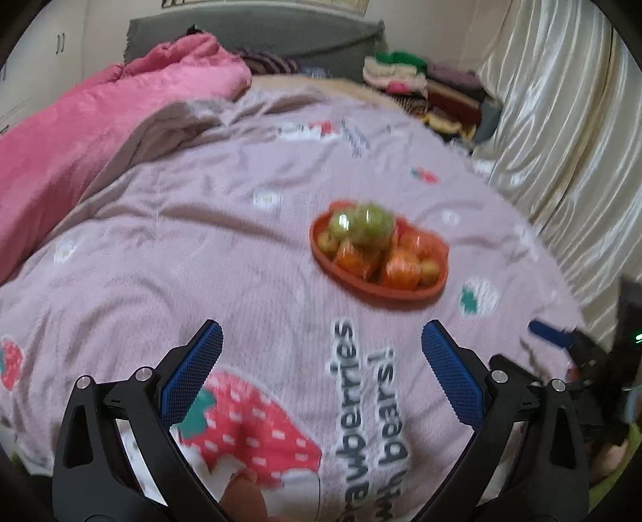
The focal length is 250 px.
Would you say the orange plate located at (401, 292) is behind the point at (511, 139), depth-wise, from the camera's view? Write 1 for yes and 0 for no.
0

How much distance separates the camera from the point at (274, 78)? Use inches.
45.6

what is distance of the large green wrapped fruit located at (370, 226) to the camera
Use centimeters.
21.1

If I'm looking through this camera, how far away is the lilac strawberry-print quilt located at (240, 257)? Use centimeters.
22.8

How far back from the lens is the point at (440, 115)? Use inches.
55.0

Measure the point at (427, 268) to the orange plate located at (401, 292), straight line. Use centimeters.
4.5

